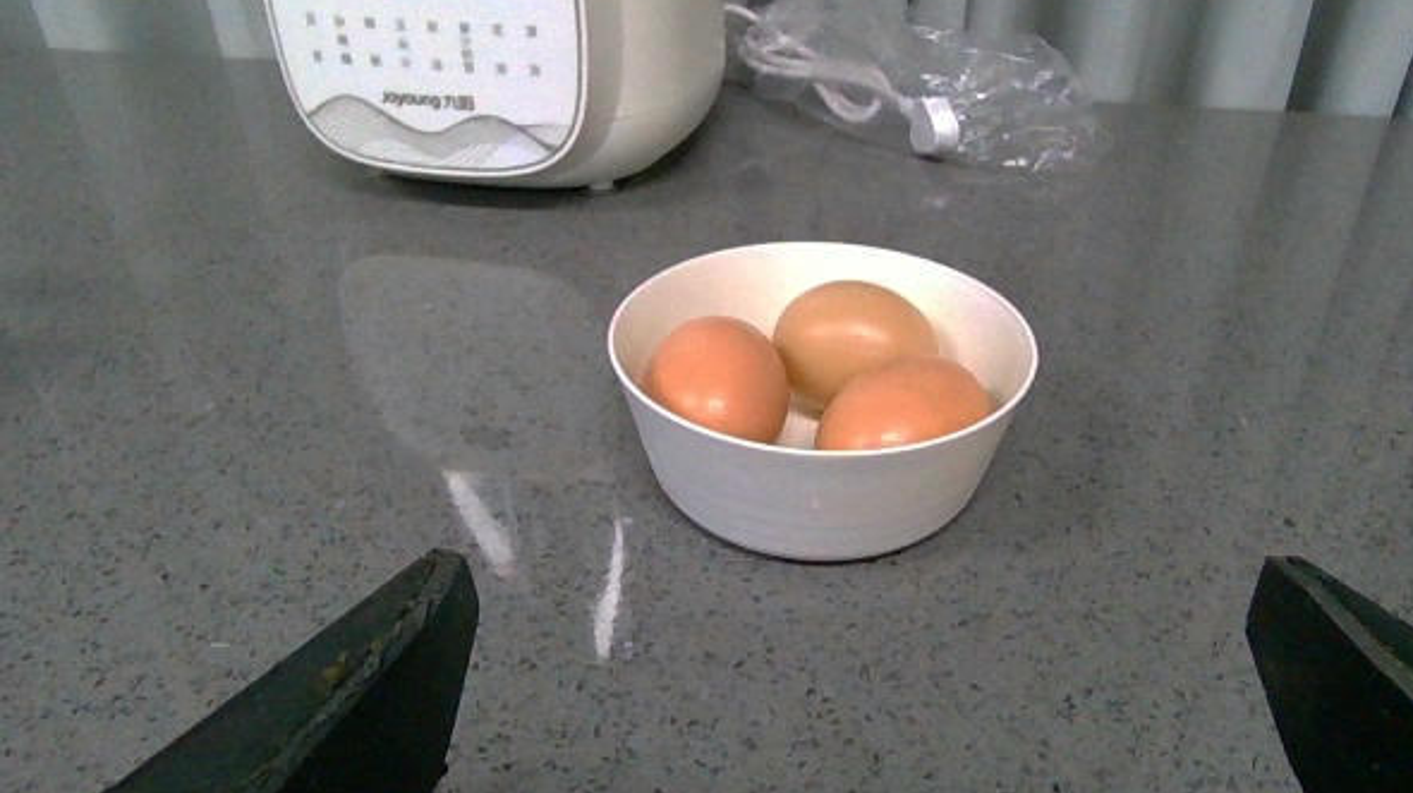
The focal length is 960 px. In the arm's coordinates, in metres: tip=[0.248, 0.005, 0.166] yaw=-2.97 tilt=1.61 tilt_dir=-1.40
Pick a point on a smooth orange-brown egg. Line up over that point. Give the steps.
Smooth orange-brown egg: pixel (844, 329)
Where the gripper would land: below the picture
Error right in the picture ≈ 0.013 m
Error up in the picture ≈ 0.175 m
Picture right, in the arm's axes = (cos(yaw), sin(yaw)) = (cos(-2.97), sin(-2.97)) = (-0.985, -0.171)
Picture up, in the arm's axes = (-sin(yaw), cos(yaw)) = (0.171, -0.985)
Move = error right × picture right + error up × picture up = 0.013 × (-0.985, -0.171) + 0.175 × (0.171, -0.985) = (0.017, -0.175) m
Goal = tip + move = (0.248, 0.005) + (0.017, -0.175) = (0.265, -0.170) m
Distance to move = √(0.017² + (-0.175)²) = 0.176 m
Lined up already (within 0.02 m)? 0.176 ≥ 0.02, so no
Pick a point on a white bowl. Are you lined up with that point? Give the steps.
White bowl: pixel (791, 499)
Where the gripper would land: below the picture
Error right in the picture ≈ -0.004 m
Error up in the picture ≈ 0.107 m
Picture right, in the arm's axes = (cos(yaw), sin(yaw)) = (cos(-2.97), sin(-2.97)) = (-0.985, -0.171)
Picture up, in the arm's axes = (-sin(yaw), cos(yaw)) = (0.171, -0.985)
Move = error right × picture right + error up × picture up = -0.004 × (-0.985, -0.171) + 0.107 × (0.171, -0.985) = (0.022, -0.105) m
Goal = tip + move = (0.248, 0.005) + (0.022, -0.105) = (0.270, -0.100) m
Distance to move = √(0.022² + (-0.105)²) = 0.107 m
Lined up (within 0.02 m)? 0.107 ≥ 0.02, so no
